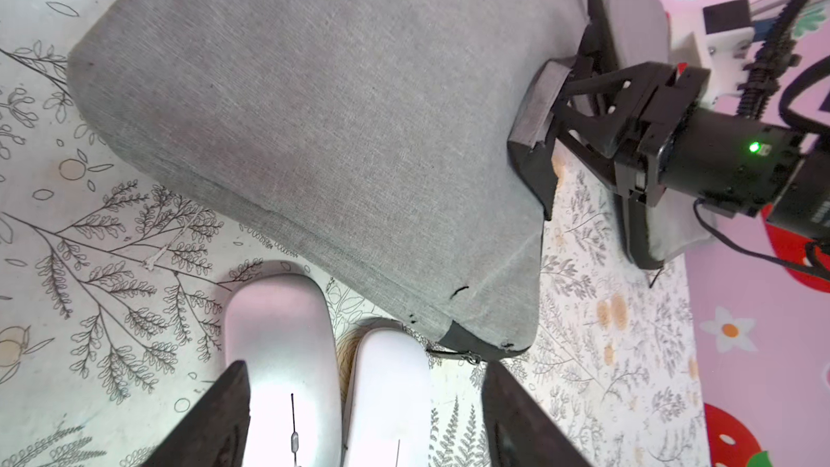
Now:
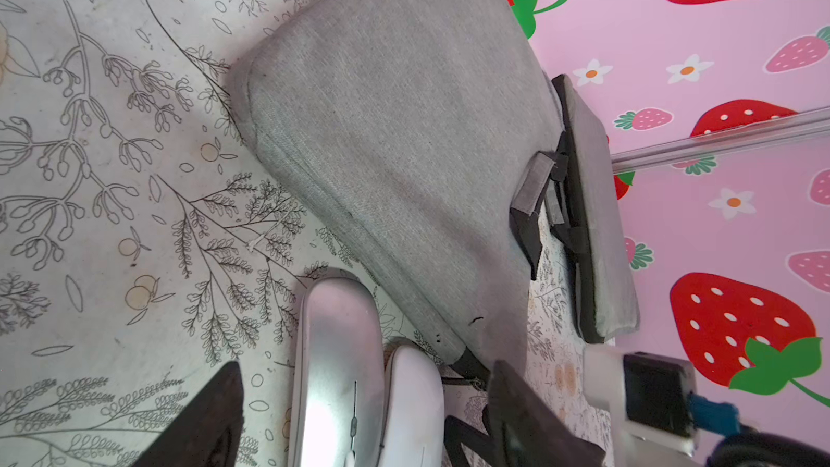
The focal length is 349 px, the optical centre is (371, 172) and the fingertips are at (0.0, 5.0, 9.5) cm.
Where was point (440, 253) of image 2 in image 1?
[402, 223]
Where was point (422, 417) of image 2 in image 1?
[400, 406]
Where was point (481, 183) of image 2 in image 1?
[455, 123]
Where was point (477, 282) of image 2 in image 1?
[457, 247]
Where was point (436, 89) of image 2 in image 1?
[379, 15]
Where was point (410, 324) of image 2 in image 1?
[378, 307]
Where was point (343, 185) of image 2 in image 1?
[240, 174]
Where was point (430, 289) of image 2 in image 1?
[390, 269]
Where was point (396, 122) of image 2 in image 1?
[316, 75]
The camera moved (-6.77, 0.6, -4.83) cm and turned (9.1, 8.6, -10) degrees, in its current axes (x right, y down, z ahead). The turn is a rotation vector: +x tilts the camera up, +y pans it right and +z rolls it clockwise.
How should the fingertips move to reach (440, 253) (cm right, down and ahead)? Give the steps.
Same point in image 1: (402, 223)
Lens distortion: small
With the camera's turn undone = (402, 223) rotated by (-9.1, -8.6, 10) degrees = (335, 281)
Parallax in x = 335 − 440 = -105 px
Pixels from centre = 335 − 371 = -36 px
Depth = (focal length × move right − pixels from centre × move ahead) / parallax = (349 × (-6.77) − (-36) × (-4.83)) / (-105) = (-2362.73 − 173.88) / (-105) = -2536.61 / (-105) = 24.2 cm
Right of the camera ≈ 4.8 cm
Down from the camera ≈ 5.2 cm
From the fingertips = (right, down, depth) − fingertips = (4.8, 5.2, 24.2) − (0.0, 5.0, 9.5) = (4.8, 0.2, 14.7) cm
Between the fingers? no
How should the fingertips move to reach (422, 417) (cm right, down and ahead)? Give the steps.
Same point in image 1: (400, 406)
Lens distortion: small
With the camera's turn undone = (400, 406) rotated by (-9.1, -8.6, 10) degrees = (296, 496)
Parallax in x = 296 − 422 = -126 px
Pixels from centre = 296 − 371 = -75 px
Depth = (focal length × move right − pixels from centre × move ahead) / parallax = (349 × (-6.77) − (-75) × (-4.83)) / (-126) = (-2362.73 − 362.25) / (-126) = -2724.98 / (-126) = 21.6 cm
Right of the camera ≈ 3.2 cm
Down from the camera ≈ 14.2 cm
From the fingertips = (right, down, depth) − fingertips = (3.2, 14.2, 21.6) − (0.0, 5.0, 9.5) = (3.2, 9.2, 12.1) cm
Between the fingers? no
